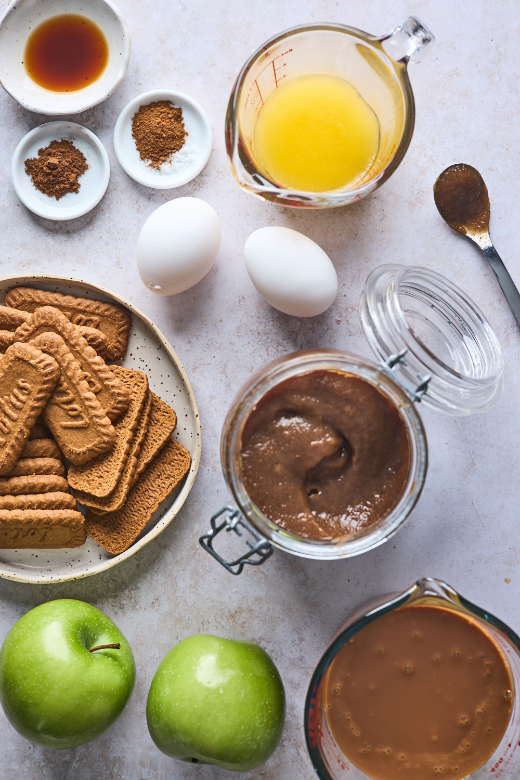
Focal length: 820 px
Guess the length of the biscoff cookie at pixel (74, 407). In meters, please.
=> Estimated 0.073 meters.
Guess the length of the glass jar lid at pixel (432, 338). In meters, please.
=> Estimated 0.094 meters.
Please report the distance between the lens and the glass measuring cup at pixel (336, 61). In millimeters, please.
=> That's 438 millimeters.
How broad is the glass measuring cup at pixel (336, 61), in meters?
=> Somewhere near 0.094 meters.
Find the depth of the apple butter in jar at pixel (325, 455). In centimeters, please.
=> About 39.8 centimeters from the camera.
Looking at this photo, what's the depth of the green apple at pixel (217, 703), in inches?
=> The green apple at pixel (217, 703) sits about 16.3 inches away.
